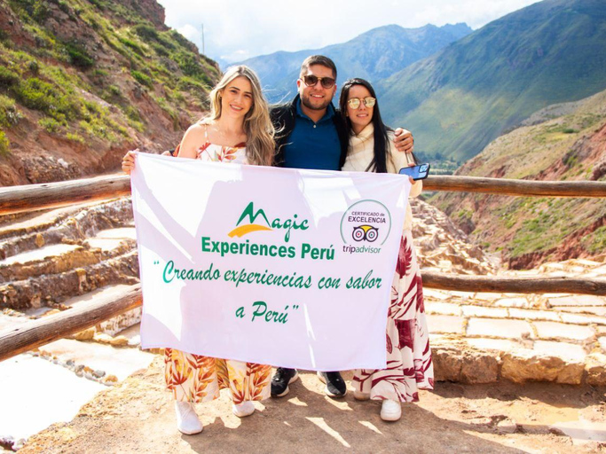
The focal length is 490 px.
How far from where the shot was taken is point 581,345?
3.85 metres

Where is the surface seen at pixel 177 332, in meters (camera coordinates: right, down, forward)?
(-0.71, 0.60, 2.80)

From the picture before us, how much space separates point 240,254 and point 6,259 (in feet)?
28.0

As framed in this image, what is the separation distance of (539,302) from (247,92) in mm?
4623

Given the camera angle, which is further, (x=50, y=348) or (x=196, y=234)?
(x=50, y=348)

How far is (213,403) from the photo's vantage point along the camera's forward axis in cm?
320

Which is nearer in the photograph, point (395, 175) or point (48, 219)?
point (395, 175)

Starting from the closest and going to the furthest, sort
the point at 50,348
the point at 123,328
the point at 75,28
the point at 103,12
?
1. the point at 50,348
2. the point at 123,328
3. the point at 75,28
4. the point at 103,12

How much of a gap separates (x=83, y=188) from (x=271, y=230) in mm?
1232

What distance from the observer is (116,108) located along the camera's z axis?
72.1ft

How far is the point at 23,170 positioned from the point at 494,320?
13.7 meters

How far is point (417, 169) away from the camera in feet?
9.38

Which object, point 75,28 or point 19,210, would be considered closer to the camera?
point 19,210

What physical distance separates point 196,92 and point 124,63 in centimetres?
543

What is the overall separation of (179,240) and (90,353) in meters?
3.07

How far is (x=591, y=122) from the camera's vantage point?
56.3 m

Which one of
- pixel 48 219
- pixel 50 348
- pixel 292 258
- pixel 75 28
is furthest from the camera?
pixel 75 28

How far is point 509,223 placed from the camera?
42.8m

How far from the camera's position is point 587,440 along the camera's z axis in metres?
2.91

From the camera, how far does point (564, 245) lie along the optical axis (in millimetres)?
30817

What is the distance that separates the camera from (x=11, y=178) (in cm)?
1289

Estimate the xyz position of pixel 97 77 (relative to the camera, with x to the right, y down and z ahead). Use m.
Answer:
(-9.77, -7.10, 23.50)

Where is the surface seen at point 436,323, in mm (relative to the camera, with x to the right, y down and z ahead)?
(1173, 848, 4346)
